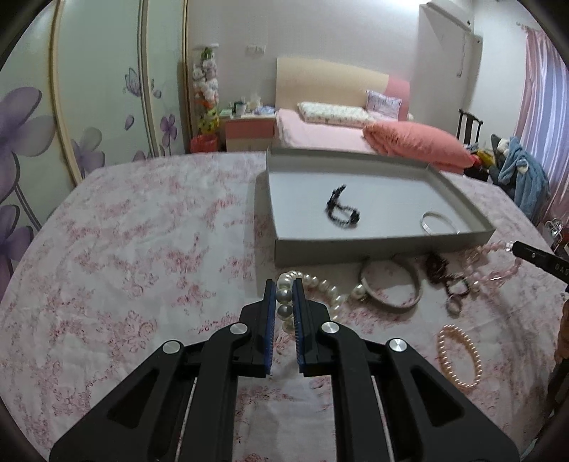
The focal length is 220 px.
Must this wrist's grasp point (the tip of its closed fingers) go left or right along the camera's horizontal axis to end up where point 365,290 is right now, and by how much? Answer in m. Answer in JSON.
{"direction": "right", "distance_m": 0.070}

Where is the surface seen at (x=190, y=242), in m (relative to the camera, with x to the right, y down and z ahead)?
(-0.098, 0.012, 0.216)

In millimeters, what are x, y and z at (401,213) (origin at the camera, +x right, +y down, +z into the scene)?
(165, -25, 277)

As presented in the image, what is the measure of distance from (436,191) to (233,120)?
179.8cm

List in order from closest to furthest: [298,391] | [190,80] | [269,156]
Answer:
[298,391] → [269,156] → [190,80]

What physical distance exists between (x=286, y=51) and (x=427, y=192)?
208.3 cm

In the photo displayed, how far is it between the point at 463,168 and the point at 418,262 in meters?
1.512

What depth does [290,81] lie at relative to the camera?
1.751 meters

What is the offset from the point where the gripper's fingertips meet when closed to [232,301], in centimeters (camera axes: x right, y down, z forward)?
(-4.2, 2.3, 3.9)

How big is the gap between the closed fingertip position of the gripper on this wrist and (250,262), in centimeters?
7.8

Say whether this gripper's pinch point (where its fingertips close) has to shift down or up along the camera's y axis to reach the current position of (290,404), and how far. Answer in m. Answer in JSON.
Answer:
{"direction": "down", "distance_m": 0.080}

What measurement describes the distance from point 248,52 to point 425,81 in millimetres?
2037

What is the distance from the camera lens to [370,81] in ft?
5.746

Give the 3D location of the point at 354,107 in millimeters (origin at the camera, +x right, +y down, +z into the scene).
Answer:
(729, -1273, 1919)

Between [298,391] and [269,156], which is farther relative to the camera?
[269,156]

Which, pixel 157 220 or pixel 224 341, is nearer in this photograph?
pixel 224 341

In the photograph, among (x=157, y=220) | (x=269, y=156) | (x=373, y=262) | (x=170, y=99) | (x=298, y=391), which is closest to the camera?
(x=298, y=391)

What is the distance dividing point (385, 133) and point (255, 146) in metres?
1.156

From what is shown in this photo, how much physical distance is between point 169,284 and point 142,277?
0.108ft

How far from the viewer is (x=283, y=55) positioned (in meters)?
1.611

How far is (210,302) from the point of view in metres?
0.167

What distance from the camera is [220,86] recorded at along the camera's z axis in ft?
5.753

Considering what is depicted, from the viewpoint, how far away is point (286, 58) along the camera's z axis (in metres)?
1.607

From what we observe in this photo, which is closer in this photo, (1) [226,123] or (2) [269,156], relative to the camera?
(2) [269,156]

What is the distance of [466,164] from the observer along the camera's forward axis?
1067 millimetres

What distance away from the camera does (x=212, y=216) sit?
24.8 cm

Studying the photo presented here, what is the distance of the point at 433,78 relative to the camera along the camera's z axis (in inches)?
66.92
